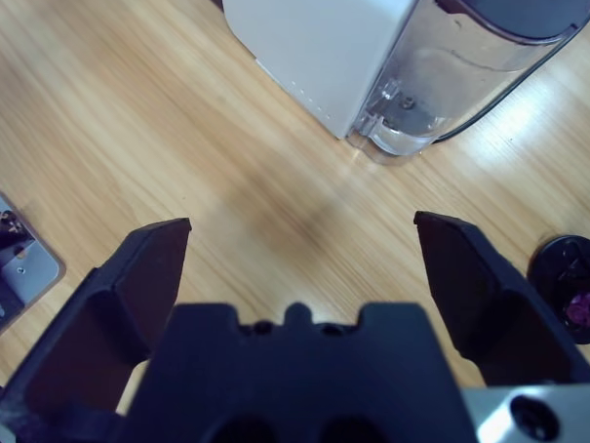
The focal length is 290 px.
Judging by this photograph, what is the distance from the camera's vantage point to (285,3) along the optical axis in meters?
0.224

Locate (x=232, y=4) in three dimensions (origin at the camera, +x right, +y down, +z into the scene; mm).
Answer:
(-58, -202, 278)

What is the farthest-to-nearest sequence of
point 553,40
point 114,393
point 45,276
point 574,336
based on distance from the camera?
point 574,336 > point 45,276 > point 553,40 > point 114,393

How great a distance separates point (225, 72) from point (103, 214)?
0.611 feet

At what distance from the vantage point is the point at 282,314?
263mm

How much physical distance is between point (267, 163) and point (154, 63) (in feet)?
0.516

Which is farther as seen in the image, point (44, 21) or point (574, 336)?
point (44, 21)

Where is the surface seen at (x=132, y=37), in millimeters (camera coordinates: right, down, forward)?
(-170, -192, 310)

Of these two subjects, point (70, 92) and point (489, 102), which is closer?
point (70, 92)

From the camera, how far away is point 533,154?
32.2 cm

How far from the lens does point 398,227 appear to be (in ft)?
0.953

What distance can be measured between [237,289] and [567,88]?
17.76 inches

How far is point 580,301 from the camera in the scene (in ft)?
0.832

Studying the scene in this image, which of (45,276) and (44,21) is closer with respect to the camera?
(45,276)

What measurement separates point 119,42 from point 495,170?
0.421 m

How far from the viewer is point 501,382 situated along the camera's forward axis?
7.2 centimetres

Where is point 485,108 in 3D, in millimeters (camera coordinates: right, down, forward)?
(212, -125, 325)

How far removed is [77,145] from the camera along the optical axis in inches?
11.02

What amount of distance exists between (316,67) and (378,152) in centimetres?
9.8

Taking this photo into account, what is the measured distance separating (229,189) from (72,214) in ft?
0.471

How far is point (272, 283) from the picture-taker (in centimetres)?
26.8

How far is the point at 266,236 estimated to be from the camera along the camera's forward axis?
0.909ft

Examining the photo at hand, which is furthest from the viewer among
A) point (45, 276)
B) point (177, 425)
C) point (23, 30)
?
point (23, 30)
